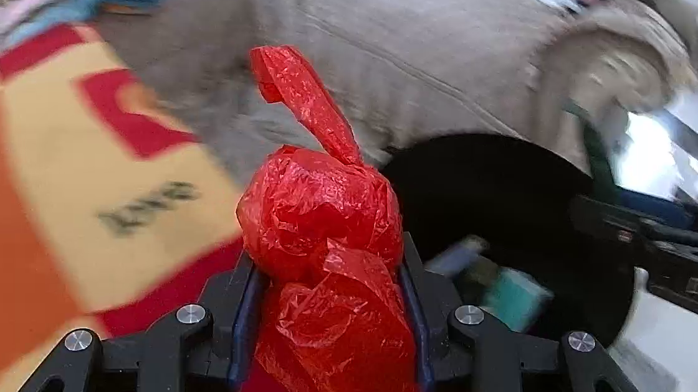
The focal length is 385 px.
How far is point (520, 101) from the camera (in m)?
0.607
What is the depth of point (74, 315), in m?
0.148
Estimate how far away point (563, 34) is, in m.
0.508
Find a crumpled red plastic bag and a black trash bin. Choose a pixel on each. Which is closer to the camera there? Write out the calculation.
Crumpled red plastic bag: pixel (329, 244), depth ~ 9.1 cm
Black trash bin: pixel (496, 219), depth ~ 30.7 cm
Compare the depths: 9.1 < 30.7
Closer: crumpled red plastic bag
